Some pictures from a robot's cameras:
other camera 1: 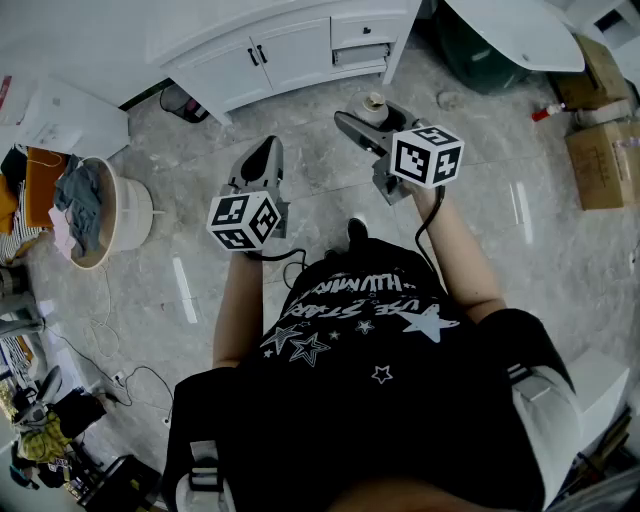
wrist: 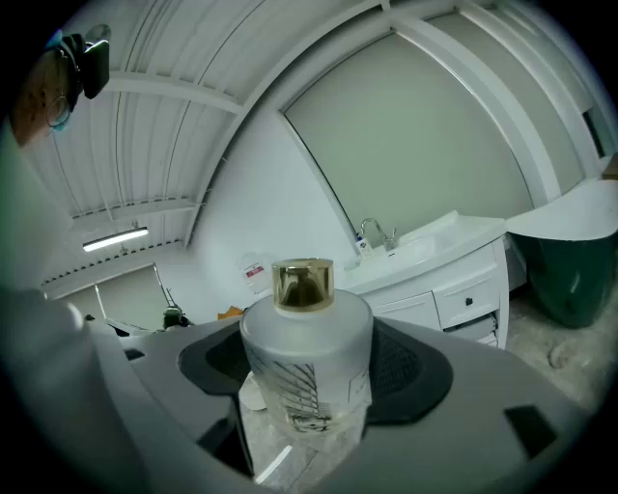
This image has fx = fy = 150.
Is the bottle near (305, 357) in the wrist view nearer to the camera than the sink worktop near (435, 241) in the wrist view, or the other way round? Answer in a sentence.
Of the sink worktop near (435, 241) in the wrist view and the bottle near (305, 357) in the wrist view, the lower depth value goes to the bottle.
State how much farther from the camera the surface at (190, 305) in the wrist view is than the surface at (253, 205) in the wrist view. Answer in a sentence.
Along the optical axis, the surface at (190, 305) in the wrist view is offset behind the surface at (253, 205) in the wrist view by 137 centimeters.
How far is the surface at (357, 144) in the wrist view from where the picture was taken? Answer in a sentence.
From where the picture was taken, the surface at (357, 144) in the wrist view is about 106 centimeters away.
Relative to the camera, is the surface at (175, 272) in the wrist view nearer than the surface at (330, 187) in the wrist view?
No
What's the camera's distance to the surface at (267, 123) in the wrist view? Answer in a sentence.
The surface at (267, 123) in the wrist view has a depth from the camera of 128 centimeters.
